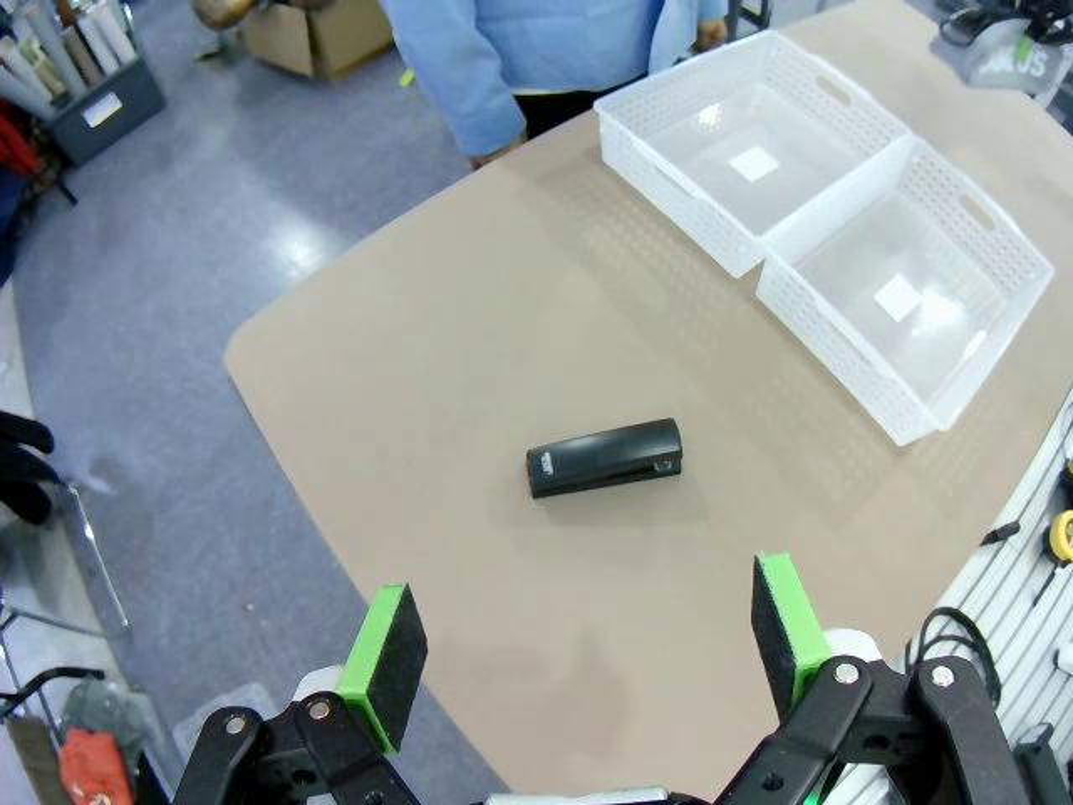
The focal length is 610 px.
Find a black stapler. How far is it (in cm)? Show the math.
Pixel: (642, 451)
Edge pixels: (529, 473), (681, 444)
Size in pixels = sqrt((681 - 529)^2 + (473 - 444)^2) = 155 px
True size ≈ 11.2 cm
Distance from the camera = focal length * true size / size in pixels = 610 * 11.2 / 155 = 44.1 cm
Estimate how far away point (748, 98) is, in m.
0.636
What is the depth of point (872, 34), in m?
0.715
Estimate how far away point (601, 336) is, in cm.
52.1
